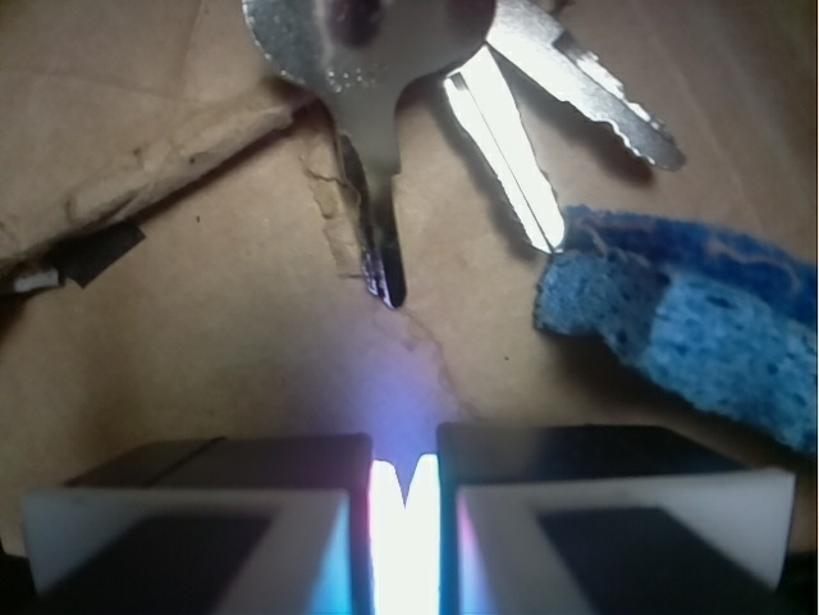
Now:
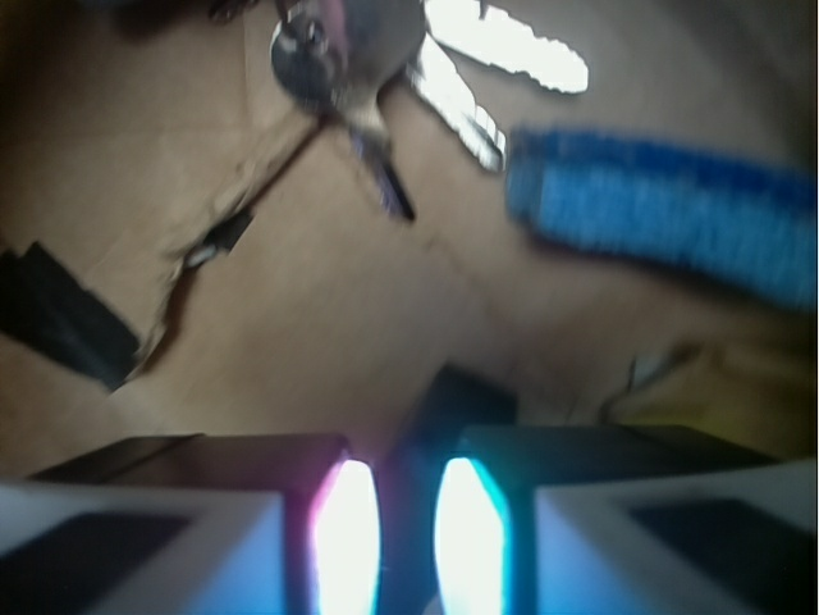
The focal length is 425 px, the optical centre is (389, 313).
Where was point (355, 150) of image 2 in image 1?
[337, 176]
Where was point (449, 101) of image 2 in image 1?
[494, 141]
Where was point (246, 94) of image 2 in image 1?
[187, 48]
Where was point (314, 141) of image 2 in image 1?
[276, 145]
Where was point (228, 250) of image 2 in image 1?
[84, 281]
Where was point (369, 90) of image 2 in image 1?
[386, 89]
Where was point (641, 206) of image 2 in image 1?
[795, 360]
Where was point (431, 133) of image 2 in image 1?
[455, 183]
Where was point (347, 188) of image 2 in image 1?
[309, 231]
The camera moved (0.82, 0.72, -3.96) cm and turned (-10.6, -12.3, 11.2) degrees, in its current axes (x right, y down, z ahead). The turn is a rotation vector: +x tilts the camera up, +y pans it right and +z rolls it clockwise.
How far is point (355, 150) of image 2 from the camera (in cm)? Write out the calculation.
Match in image 1: (337, 176)
Lens distortion: small
With the camera's turn undone = (337, 176) rotated by (10.6, 12.3, -11.2) degrees = (392, 90)
Disparity in y = 90 − 150 = -60 px
Pixels from centre = 90 − 313 = -223 px
Depth = (focal length × move down − pixels from centre × move ahead) ÷ disparity = (425 × 0.72 − (-223) × (-3.96)) ÷ (-60) = (306 − 883.08) ÷ (-60) = -577.08 ÷ (-60) = 9.6 cm
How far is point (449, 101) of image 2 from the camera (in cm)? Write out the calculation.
Match in image 1: (494, 141)
Lens distortion: small
With the camera's turn undone = (494, 141) rotated by (10.6, 12.3, -11.2) degrees = (563, -9)
Disparity in x = 563 − 449 = 114 px
Pixels from centre = 563 − 389 = 174 px
Depth = (focal length × move right − pixels from centre × move ahead) ÷ disparity = (425 × 0.82 − 174 × (-3.96)) ÷ 114 = (348.5 − (-689.04)) ÷ 114 = 1037.54 ÷ 114 = 9.1 cm
